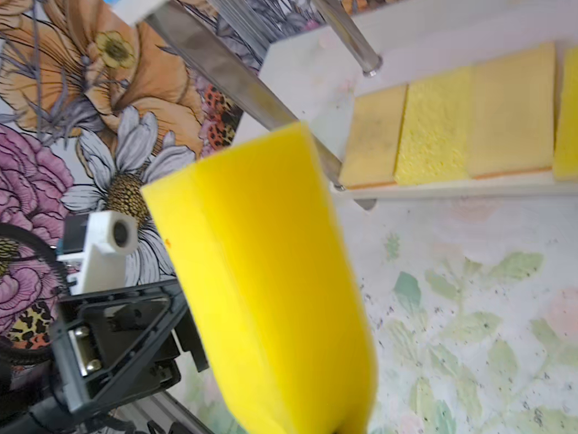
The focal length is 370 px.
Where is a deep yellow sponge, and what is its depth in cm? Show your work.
Pixel: (244, 214)
Edge pixels: (221, 152), (333, 433)
Size in pixels = sqrt((333 - 221)**2 + (433 - 152)**2) = 302 px
Actual size ~ 6.1 cm
Distance from the camera = focal length * actual size / size in pixels = 370 * 6.1 / 302 = 7.5 cm
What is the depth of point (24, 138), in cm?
57.0
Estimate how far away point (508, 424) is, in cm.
33.4
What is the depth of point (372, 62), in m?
0.491
